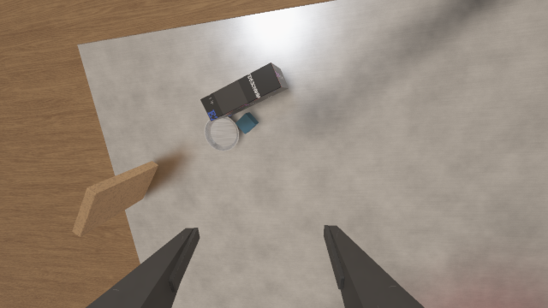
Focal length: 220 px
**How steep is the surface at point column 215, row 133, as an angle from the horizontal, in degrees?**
2

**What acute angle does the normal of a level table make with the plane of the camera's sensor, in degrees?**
71

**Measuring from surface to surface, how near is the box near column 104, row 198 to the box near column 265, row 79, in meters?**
0.18

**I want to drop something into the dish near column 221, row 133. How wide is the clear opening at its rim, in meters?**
0.06

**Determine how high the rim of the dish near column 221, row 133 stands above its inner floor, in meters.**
0.01

